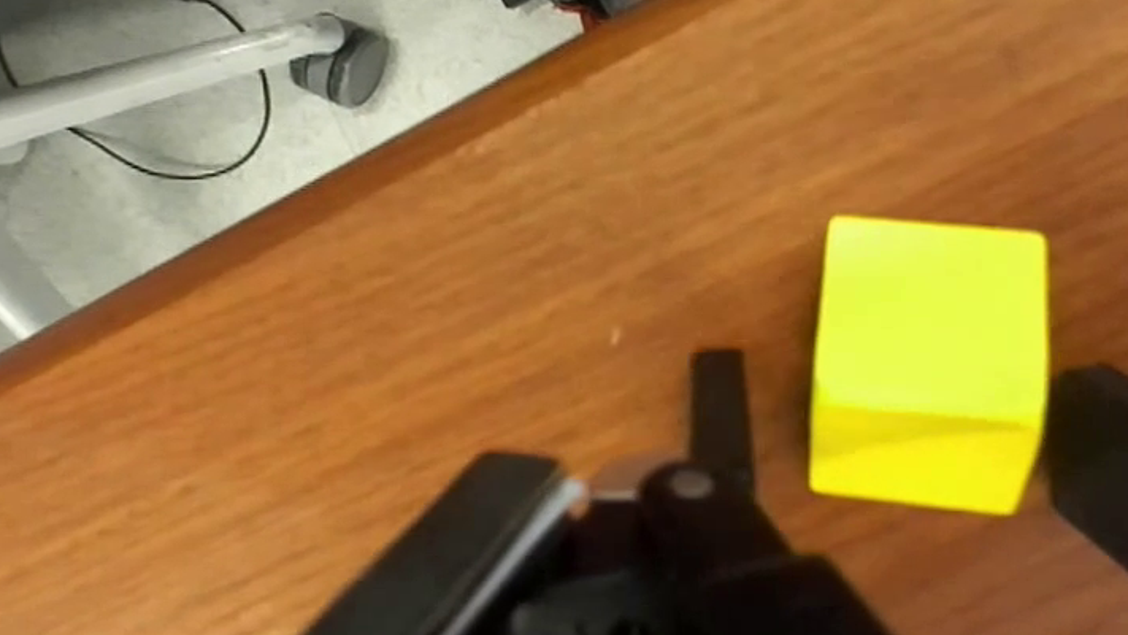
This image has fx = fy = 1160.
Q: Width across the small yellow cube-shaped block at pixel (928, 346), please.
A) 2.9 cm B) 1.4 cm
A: A
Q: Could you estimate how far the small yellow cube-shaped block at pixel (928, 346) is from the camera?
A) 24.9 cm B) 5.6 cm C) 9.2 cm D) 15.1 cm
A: D
